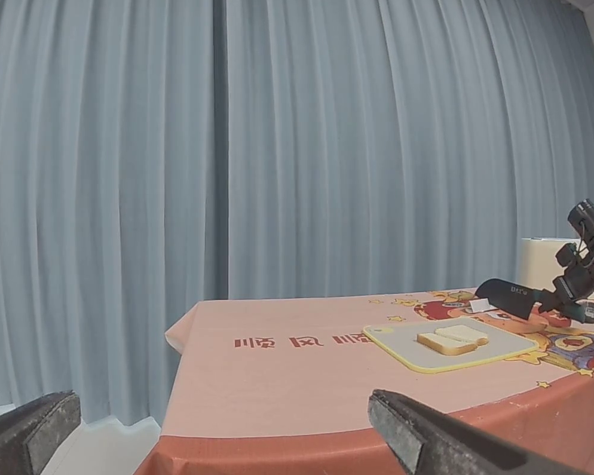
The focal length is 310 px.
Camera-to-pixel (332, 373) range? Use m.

0.389

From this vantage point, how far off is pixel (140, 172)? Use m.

1.142

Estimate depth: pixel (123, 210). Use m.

1.132

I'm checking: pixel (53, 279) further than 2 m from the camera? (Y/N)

N

